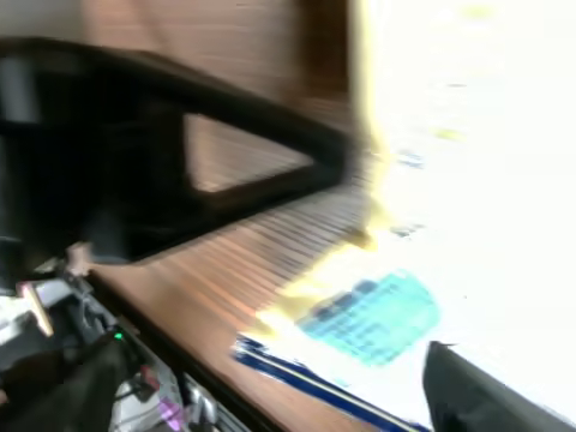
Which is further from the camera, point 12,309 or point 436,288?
point 12,309

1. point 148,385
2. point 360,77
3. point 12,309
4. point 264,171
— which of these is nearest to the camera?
point 360,77

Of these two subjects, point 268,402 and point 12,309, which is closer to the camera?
point 268,402

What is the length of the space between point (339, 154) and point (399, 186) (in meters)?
0.05

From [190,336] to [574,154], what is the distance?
0.36 meters

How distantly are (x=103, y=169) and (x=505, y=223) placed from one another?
0.14 metres

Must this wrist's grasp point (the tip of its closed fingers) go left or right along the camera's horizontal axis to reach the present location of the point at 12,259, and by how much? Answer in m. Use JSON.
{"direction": "left", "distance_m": 0.069}

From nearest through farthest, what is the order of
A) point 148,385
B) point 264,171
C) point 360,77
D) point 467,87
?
1. point 467,87
2. point 360,77
3. point 264,171
4. point 148,385

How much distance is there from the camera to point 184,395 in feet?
1.30

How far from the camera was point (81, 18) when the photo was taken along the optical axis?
0.902 feet

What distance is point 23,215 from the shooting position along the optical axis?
10.1cm

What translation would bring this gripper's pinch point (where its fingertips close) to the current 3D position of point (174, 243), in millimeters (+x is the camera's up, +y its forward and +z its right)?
(26, 26, -31)

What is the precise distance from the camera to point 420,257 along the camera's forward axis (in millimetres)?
171

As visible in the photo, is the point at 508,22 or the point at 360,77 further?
the point at 360,77

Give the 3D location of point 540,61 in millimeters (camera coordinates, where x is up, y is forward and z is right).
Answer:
(45, 115, 73)

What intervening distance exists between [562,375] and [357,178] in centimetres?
10.9

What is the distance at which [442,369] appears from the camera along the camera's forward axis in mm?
84

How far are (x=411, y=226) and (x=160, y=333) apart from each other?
1.225 feet

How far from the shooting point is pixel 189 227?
4.69 inches

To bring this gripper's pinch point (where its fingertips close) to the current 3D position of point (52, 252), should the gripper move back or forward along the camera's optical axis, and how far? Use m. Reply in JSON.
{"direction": "forward", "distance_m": 0.019}

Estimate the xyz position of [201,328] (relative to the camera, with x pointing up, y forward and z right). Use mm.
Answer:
(-107, 366, -83)

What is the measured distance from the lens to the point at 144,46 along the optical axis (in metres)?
0.24

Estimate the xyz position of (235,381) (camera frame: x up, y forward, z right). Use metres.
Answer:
(-0.155, 0.363, -0.049)

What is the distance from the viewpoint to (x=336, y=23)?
151mm

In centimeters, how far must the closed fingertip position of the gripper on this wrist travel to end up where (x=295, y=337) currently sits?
8.0

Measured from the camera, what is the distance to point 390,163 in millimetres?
161

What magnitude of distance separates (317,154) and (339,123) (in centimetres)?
5.5
